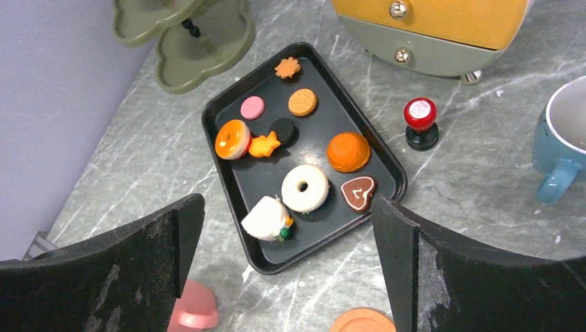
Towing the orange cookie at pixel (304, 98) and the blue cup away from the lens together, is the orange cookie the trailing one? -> no
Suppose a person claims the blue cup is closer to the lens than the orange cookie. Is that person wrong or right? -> right
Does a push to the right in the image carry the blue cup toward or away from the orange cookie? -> away from
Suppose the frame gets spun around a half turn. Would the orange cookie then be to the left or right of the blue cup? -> right
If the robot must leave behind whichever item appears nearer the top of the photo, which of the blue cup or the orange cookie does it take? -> the blue cup
